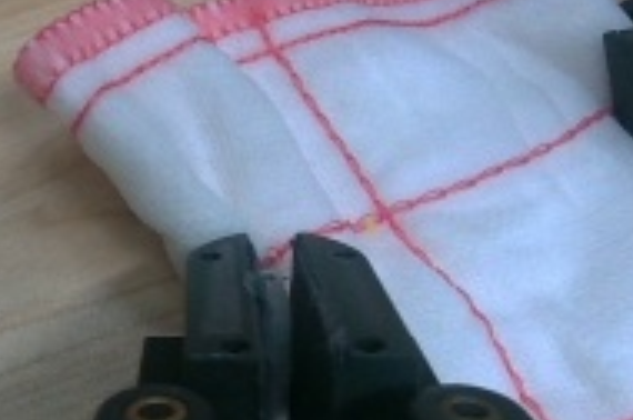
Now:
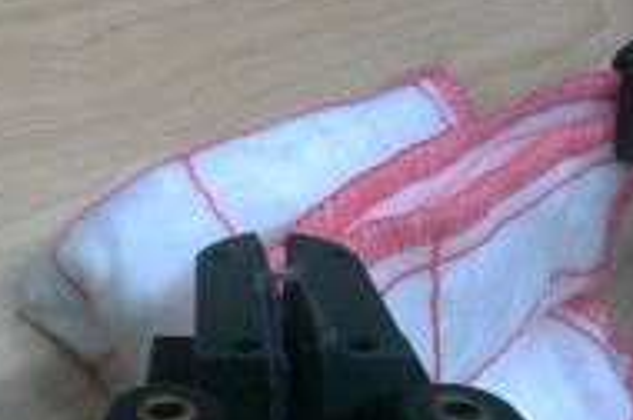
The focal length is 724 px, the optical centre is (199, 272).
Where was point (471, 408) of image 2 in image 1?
on the gripper
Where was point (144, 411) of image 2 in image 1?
on the gripper
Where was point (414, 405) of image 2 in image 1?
on the gripper
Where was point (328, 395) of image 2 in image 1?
on the gripper
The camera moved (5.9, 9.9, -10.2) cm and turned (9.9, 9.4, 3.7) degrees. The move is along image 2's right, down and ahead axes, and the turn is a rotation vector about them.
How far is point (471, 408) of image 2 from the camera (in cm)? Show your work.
In image 1: it moves with the camera, so can't triangulate
Estimated depth: about 7.2 cm
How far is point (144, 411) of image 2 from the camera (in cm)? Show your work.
In image 1: it moves with the camera, so can't triangulate
Estimated depth: about 7.0 cm
